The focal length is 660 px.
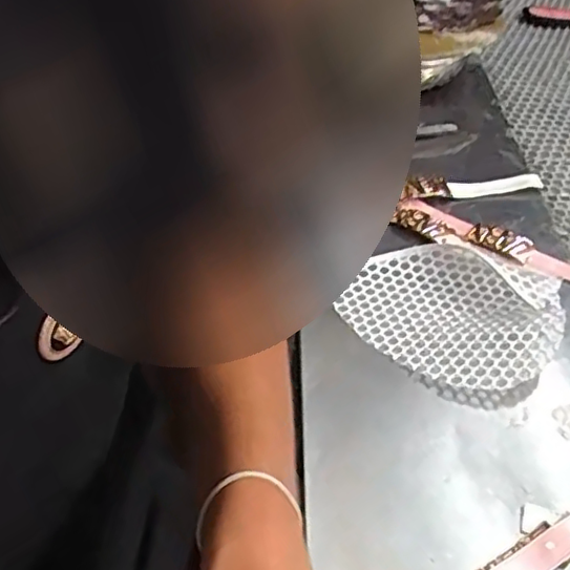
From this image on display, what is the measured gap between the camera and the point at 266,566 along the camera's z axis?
221 mm

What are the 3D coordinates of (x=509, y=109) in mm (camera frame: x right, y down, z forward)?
(283, -220, 829)

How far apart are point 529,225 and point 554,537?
1.025 feet

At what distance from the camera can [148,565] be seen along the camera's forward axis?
46.5 cm

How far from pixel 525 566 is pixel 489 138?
1.667 feet

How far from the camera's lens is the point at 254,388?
0.312 m

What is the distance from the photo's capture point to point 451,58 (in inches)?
29.25

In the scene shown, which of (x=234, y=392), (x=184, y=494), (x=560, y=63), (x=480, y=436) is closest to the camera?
(x=234, y=392)

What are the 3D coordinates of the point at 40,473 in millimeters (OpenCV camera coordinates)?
(-114, 89, 312)

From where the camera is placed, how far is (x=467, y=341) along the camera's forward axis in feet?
1.645

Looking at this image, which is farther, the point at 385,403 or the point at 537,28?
the point at 537,28

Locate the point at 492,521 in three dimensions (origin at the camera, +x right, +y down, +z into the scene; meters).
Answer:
(0.133, 0.151, 0.409)

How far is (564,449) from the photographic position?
44.8cm

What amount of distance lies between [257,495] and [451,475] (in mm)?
227

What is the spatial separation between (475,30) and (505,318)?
0.398m

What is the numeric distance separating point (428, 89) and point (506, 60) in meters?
0.189

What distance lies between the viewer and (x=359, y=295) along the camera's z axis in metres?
0.553

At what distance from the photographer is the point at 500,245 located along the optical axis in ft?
1.923

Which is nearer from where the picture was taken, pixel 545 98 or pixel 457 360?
pixel 457 360

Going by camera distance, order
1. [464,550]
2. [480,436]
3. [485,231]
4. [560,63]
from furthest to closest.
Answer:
[560,63], [485,231], [480,436], [464,550]

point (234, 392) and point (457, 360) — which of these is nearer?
point (234, 392)

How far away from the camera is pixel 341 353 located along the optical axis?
1.668 ft

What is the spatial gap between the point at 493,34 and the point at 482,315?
0.380 metres
